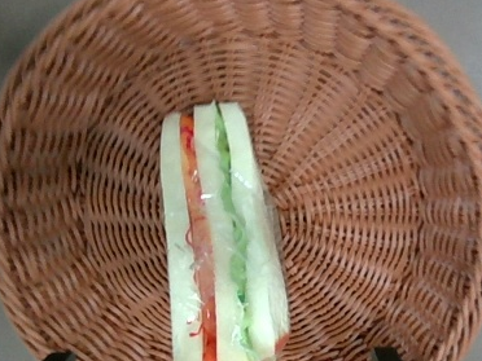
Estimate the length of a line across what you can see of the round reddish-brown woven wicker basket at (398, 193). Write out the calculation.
Real span ≈ 29.3 cm
Edge pixels: (28, 347), (455, 63)
Span in the image = sqrt((455 - 28)^2 + (347 - 63)^2) = 513 px
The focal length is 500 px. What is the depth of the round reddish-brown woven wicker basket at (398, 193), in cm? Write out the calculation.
Distance = focal length * real span / span in the image = 500 * 29.3 / 513 = 28.6 cm
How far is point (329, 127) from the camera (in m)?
0.301
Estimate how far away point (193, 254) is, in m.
0.242
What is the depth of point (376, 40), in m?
0.260
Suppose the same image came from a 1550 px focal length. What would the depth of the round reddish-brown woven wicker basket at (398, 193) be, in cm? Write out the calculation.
Distance = focal length * real span / span in the image = 1550 * 29.3 / 513 = 88.5 cm
